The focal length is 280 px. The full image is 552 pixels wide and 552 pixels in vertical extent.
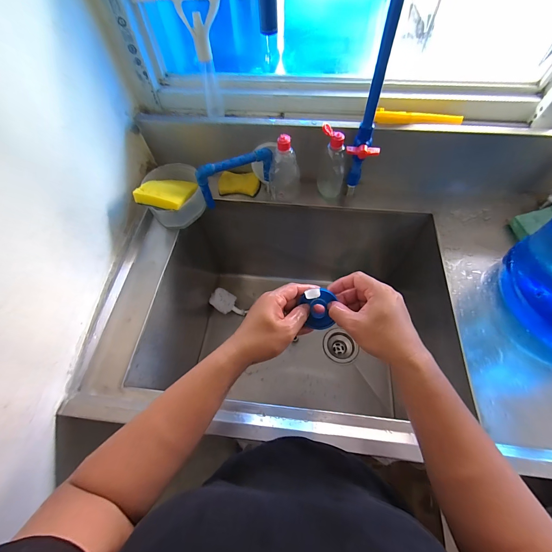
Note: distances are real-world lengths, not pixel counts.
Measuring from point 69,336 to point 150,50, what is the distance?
620 mm

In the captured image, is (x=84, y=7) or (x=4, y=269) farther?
(x=84, y=7)

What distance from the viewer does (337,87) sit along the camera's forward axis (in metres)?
0.65

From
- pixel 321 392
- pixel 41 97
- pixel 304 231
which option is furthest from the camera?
pixel 304 231

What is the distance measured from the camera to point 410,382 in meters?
0.29

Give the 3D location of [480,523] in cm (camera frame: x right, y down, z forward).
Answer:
(18.4, 22.3, 24.9)

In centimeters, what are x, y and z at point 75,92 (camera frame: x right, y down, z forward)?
(-35.4, -32.4, 48.7)

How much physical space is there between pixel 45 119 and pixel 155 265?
0.977ft

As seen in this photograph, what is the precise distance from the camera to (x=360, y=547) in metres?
0.18

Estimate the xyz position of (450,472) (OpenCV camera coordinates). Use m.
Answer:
(0.171, 0.193, 0.271)

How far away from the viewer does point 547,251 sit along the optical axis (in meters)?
0.48

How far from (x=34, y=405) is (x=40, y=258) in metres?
0.22

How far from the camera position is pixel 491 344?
19.96 inches

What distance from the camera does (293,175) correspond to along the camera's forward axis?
65.6 centimetres

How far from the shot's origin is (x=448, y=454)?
10.73 inches

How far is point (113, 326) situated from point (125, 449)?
0.33 meters

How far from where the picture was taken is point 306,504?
22.2cm

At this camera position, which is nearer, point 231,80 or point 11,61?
point 11,61

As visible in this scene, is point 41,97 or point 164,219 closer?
point 41,97

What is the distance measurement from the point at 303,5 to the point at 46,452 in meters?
1.04

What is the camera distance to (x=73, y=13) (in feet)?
1.55

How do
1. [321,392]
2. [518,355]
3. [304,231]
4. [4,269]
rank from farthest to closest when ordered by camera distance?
[304,231]
[321,392]
[518,355]
[4,269]

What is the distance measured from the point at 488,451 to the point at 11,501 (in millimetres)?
590
